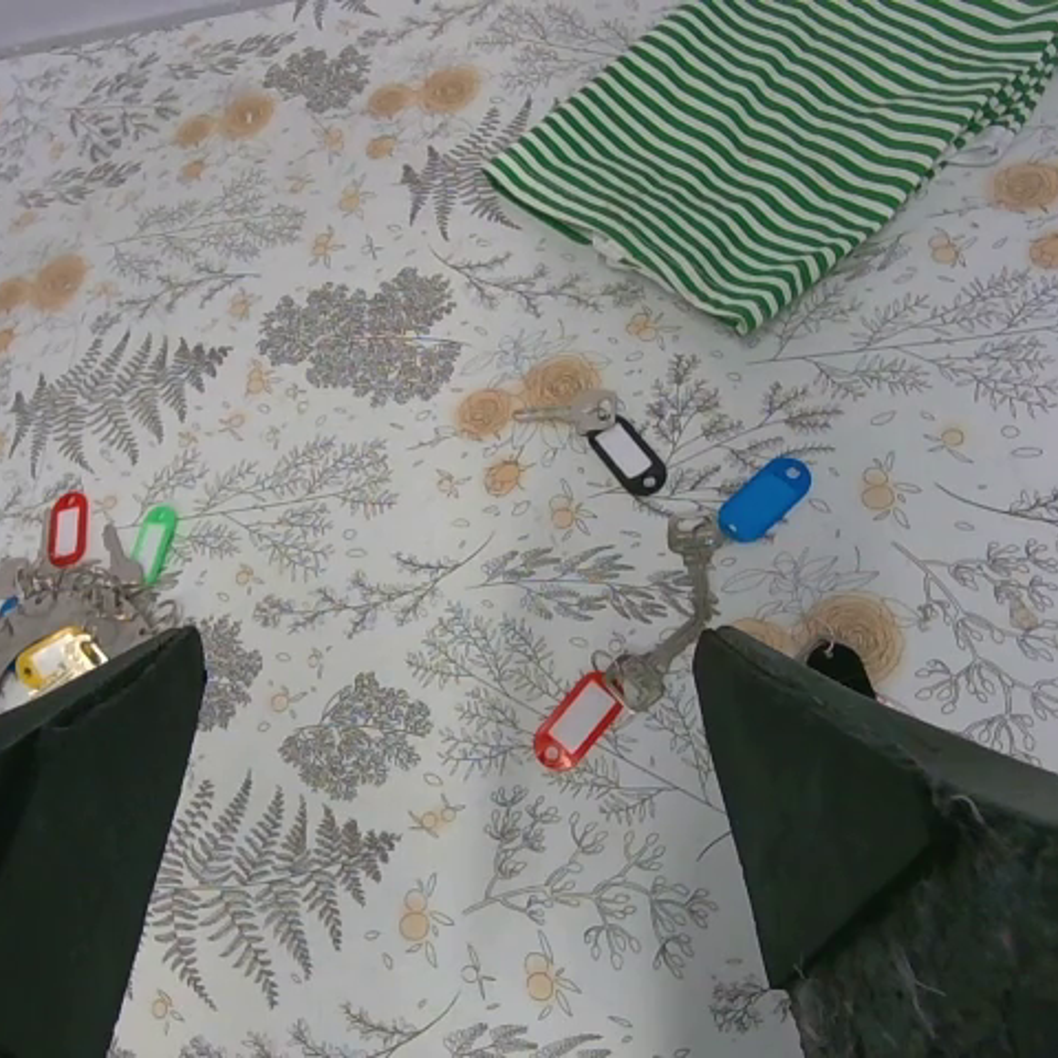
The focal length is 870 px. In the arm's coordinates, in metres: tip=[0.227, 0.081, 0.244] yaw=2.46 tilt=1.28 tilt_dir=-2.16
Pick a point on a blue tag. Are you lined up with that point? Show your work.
Blue tag: pixel (779, 486)
Spot straight below the gripper: (623, 791)
Error right in the picture ≈ 0.079 m
Error up in the picture ≈ 0.128 m
Picture right, in the arm's axes = (cos(yaw), sin(yaw)) = (cos(2.46), sin(2.46)) = (-0.777, 0.630)
Picture up, in the arm's axes = (-sin(yaw), cos(yaw)) = (-0.630, -0.777)
Move = error right × picture right + error up × picture up = 0.079 × (-0.777, 0.630) + 0.128 × (-0.630, -0.777) = (-0.142, -0.050) m
New position = tip + move = (0.227, 0.081) + (-0.142, -0.050) = (0.085, 0.031) m
Length of the move = √((-0.142)² + (-0.050)²) = 0.151 m
Lined up (within 0.02 m)? 0.151 ≥ 0.02, so no
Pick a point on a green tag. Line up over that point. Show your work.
Green tag: pixel (162, 523)
Spot straight below the gripper: (623, 791)
Error right in the picture ≈ -0.241 m
Error up in the picture ≈ 0.151 m
Picture right, in the arm's axes = (cos(yaw), sin(yaw)) = (cos(2.46), sin(2.46)) = (-0.777, 0.630)
Picture up, in the arm's axes = (-sin(yaw), cos(yaw)) = (-0.630, -0.777)
Move = error right × picture right + error up × picture up = -0.241 × (-0.777, 0.630) + 0.151 × (-0.630, -0.777) = (0.092, -0.269) m
New position = tip + move = (0.227, 0.081) + (0.092, -0.269) = (0.319, -0.188) m
Length of the move = √(0.092² + (-0.269)²) = 0.284 m
Lined up before the move (within 0.02 m)? 0.284 ≥ 0.02, so no
